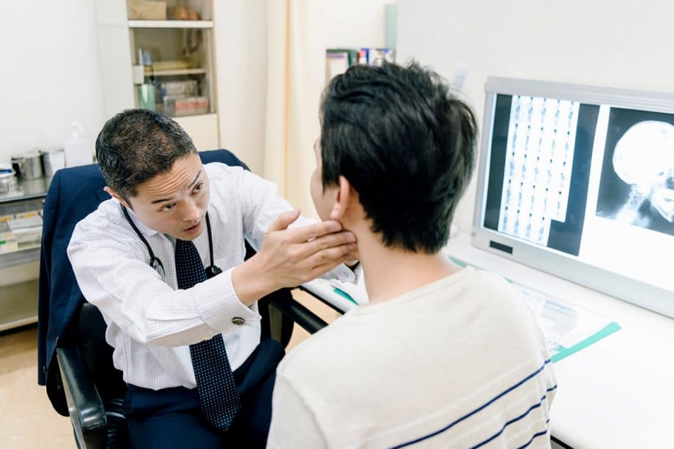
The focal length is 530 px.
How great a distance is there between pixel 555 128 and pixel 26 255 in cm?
233

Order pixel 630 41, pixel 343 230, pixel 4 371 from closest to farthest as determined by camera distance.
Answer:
pixel 343 230, pixel 630 41, pixel 4 371

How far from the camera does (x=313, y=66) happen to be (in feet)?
11.3

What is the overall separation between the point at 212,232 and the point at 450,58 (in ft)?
3.77

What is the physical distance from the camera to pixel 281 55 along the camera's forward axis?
313 cm

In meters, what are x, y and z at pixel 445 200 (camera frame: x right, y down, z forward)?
(0.17, -0.04, 0.81)

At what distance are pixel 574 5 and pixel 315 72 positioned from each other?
2.06m

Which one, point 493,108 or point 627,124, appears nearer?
point 627,124

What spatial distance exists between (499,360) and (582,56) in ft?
4.01

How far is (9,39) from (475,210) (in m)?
2.37

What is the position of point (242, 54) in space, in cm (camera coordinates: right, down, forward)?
(-57, -104, 321)

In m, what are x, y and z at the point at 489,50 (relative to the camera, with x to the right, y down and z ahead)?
(0.54, -0.61, 1.85)

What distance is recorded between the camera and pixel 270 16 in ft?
10.1

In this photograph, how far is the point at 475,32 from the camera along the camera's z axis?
188cm

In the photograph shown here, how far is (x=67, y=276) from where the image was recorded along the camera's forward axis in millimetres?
1371

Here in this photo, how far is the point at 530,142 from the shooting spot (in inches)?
62.7

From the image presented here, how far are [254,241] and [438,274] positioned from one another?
2.76ft

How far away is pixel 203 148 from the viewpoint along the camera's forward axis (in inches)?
125

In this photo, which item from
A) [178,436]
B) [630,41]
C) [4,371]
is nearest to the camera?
[178,436]

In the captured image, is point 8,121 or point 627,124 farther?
point 8,121

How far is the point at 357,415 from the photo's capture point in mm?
683

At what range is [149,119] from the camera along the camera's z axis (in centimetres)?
120
